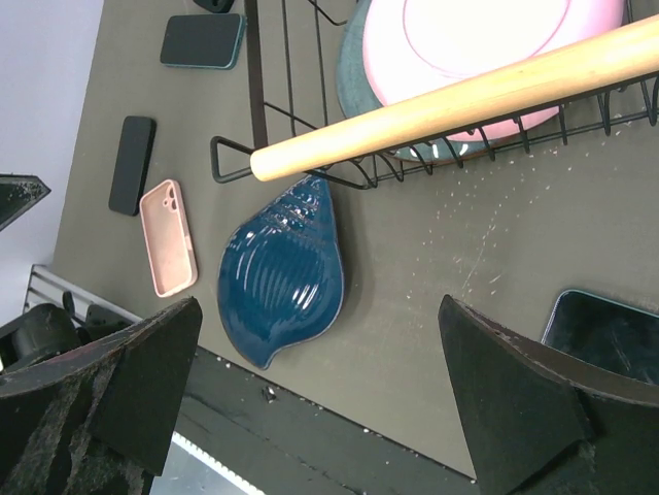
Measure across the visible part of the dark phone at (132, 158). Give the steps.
Physical span ≈ 14.7 cm
Edge pixels: (122, 212), (141, 116)
Apparent span = sqrt((141 - 122)^2 + (212 - 116)^2) = 98 px
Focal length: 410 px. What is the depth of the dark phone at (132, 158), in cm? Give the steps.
Depth = focal length * physical span / apparent span = 410 * 14.7 / 98 = 61.5 cm
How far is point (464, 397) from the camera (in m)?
0.12
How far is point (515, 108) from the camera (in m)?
0.17
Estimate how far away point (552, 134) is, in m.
0.31
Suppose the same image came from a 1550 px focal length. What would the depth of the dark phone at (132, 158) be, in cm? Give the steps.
Depth = focal length * physical span / apparent span = 1550 * 14.7 / 98 = 232.5 cm
